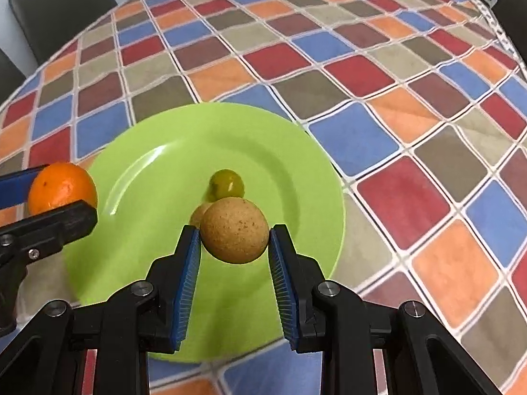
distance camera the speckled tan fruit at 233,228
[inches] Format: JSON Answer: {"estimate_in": 4.4}
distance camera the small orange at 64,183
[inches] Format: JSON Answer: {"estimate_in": 5.0}
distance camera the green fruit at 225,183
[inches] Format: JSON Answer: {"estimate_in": 8.2}
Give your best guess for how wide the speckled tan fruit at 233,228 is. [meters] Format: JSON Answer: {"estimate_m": 0.027}
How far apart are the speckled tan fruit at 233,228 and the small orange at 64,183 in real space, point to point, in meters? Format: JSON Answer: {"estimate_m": 0.087}
